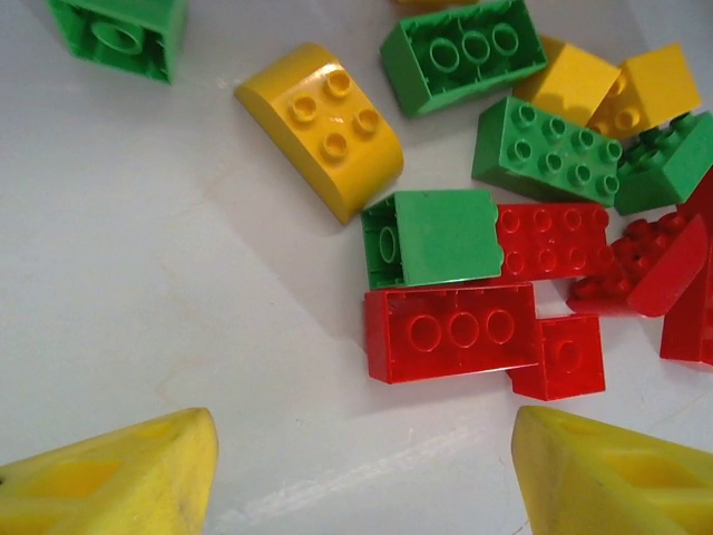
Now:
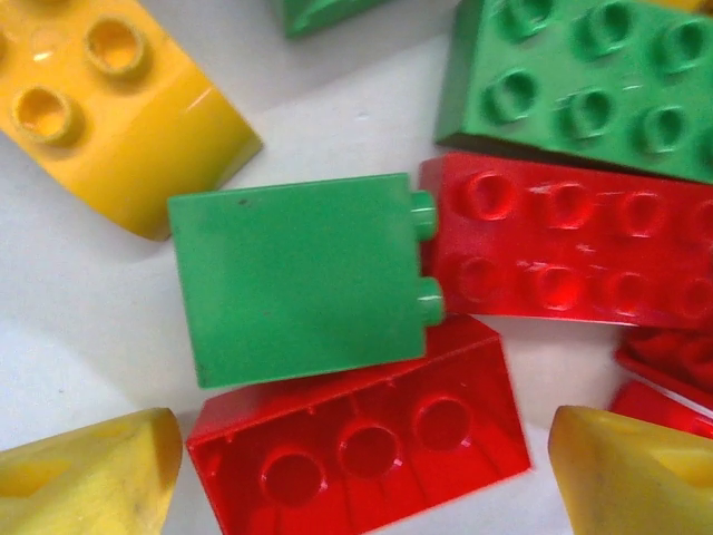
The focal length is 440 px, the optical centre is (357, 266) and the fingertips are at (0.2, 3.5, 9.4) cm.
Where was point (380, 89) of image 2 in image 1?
[445, 150]
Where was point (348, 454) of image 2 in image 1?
[453, 328]
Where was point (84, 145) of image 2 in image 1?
[344, 162]
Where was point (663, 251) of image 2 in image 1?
[586, 236]
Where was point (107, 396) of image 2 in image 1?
[295, 309]
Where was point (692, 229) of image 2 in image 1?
[594, 224]
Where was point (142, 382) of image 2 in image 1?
[316, 302]
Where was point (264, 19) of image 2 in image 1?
[394, 110]
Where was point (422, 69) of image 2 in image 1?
[465, 142]
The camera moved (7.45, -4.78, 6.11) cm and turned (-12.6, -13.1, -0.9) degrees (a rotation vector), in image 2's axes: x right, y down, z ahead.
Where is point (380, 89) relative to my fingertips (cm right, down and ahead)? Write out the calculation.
Match in image 1: (445, 150)
Lens distortion: small
Corrected for the turn = (445, 150) rotated by (12.6, 13.1, 0.9) degrees = (574, 25)
Parallax in x = 574 - 380 = 194 px
Pixels from centre = 574 - 357 = 217 px
Depth = (focal length * move right - pixels from centre * move ahead) / parallax = (440 * 7.45 - 217 * 6.11) / 194 = (3278 - 1325.87) / 194 = 1952.13 / 194 = 10.1 cm
Right of the camera = (x - centre x) * depth / focal length = (380 - 357) * 10.1 / 440 = 0.5 cm
Down from the camera = (y - centre y) * depth / focal length = (89 - 266) * 10.1 / 440 = -4.1 cm
From the fingertips = (right, down, depth) - fingertips = (0.5, -4.1, 10.1) - (0.2, 3.5, 9.4) = (0.3, -7.6, 0.7) cm
Between the fingers? no
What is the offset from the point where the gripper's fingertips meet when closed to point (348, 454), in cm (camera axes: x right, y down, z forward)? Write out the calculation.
Match in image 1: (453, 328)
Lens distortion: small
Corrected for the turn = (453, 328) rotated by (12.6, 13.1, 0.9) degrees = (565, 234)
Parallax in y = 234 - 454 = -220 px
Pixels from centre = 234 - 266 = -32 px
Depth = (focal length * move down - pixels from centre * move ahead) / parallax = (440 * (-4.78) - (-32) * 6.11) / (-220) = (-2103.2 - (-195.52)) / (-220) = -1907.68 / (-220) = 8.7 cm
Right of the camera = (x - centre x) * depth / focal length = (348 - 357) * 8.7 / 440 = -0.2 cm
Down from the camera = (y - centre y) * depth / focal length = (454 - 266) * 8.7 / 440 = 3.7 cm
From the fingertips = (right, down, depth) - fingertips = (-0.2, 3.7, 8.7) - (0.2, 3.5, 9.4) = (-0.4, 0.2, -0.7) cm
Between the fingers? yes
